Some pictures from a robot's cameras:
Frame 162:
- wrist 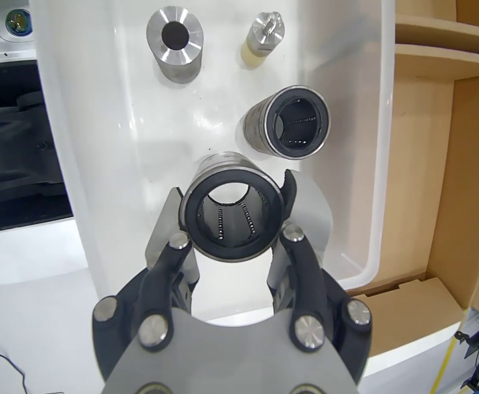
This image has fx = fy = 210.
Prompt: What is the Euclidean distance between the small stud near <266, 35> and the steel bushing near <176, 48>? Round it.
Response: 3 in.

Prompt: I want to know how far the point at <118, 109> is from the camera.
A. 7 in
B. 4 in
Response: A

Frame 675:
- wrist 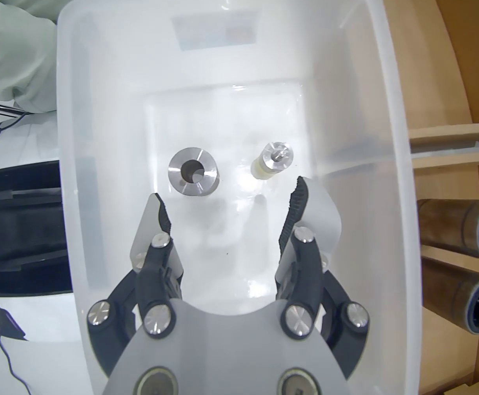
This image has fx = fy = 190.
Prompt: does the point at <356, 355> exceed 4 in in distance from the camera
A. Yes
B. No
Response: B

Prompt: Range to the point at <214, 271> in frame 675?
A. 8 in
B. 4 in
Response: A

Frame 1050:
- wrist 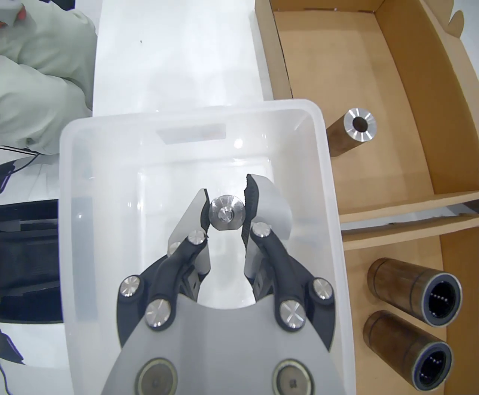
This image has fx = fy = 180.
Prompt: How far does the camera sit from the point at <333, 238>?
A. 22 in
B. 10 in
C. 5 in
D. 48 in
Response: C

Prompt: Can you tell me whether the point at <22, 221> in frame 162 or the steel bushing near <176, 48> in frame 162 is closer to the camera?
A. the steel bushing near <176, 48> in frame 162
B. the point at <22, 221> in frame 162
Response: A

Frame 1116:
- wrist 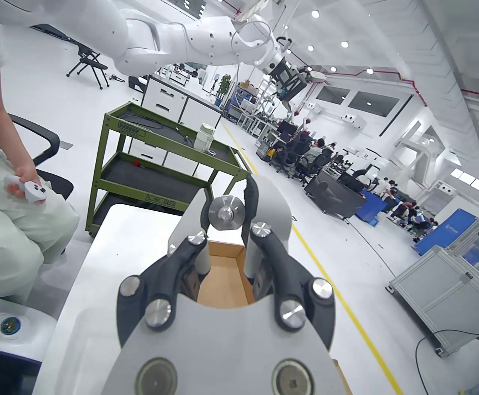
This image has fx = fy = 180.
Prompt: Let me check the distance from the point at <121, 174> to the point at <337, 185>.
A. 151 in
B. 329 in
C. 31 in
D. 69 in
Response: A

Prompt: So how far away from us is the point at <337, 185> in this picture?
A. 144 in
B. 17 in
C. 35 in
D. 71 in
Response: A

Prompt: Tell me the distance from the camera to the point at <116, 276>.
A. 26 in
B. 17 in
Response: B

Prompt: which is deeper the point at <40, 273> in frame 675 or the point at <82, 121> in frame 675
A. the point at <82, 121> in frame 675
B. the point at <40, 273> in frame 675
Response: B

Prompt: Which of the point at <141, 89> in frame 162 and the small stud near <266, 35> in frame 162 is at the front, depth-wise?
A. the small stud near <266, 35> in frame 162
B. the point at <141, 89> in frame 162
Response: A

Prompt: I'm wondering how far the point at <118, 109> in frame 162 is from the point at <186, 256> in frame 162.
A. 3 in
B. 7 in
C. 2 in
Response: B

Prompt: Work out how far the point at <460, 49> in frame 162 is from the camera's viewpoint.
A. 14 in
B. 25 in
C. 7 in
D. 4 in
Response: C

